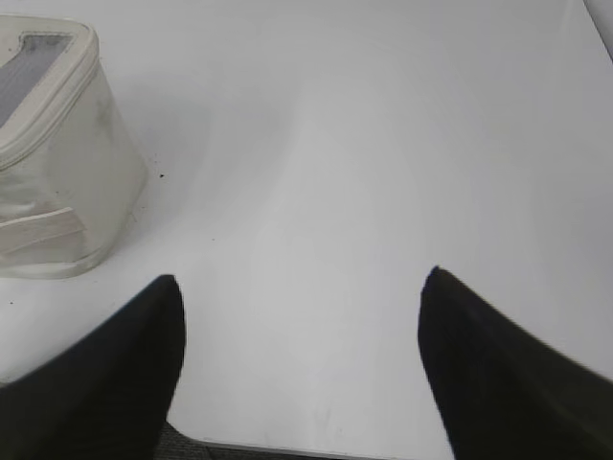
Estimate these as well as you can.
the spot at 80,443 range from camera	68 mm
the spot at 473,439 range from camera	91 mm
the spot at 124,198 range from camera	385 mm
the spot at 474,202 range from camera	407 mm
